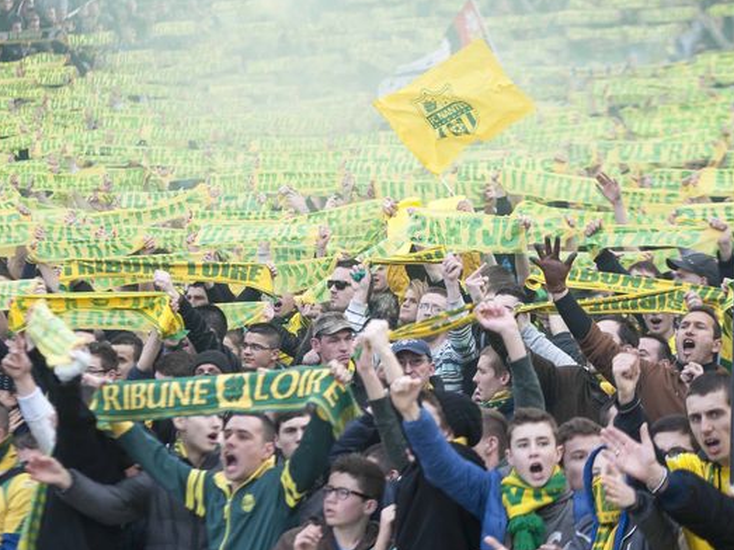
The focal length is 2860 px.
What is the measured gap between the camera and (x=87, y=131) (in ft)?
106

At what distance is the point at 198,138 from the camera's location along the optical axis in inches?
1318

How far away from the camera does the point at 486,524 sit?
29.7ft

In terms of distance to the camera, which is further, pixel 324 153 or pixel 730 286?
pixel 324 153

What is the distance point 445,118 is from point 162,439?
750cm

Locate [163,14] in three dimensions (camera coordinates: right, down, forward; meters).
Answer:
(-3.17, -4.06, 44.55)

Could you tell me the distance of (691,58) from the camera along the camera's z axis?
1689 inches

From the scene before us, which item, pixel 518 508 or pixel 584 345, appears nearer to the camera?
pixel 518 508

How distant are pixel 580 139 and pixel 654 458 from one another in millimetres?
22259

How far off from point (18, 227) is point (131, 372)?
6.14 meters

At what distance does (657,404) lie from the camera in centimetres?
1161

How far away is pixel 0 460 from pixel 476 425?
1756 mm

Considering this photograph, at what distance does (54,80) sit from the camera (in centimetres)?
3809

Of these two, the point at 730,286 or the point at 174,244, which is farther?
the point at 174,244

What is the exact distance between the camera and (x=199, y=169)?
27.9m

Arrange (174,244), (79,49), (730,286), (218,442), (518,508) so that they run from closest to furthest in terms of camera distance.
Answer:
(518,508)
(218,442)
(730,286)
(174,244)
(79,49)

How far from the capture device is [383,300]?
15.6 meters

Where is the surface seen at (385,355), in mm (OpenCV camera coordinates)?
(57, 251, 8890)

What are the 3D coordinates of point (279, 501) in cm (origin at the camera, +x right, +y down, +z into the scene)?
(-29, 77, 969)

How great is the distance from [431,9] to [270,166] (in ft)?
80.6

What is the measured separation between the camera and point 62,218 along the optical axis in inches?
819

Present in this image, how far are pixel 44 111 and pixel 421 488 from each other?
26.5 meters

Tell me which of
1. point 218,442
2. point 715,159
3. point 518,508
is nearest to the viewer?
point 518,508
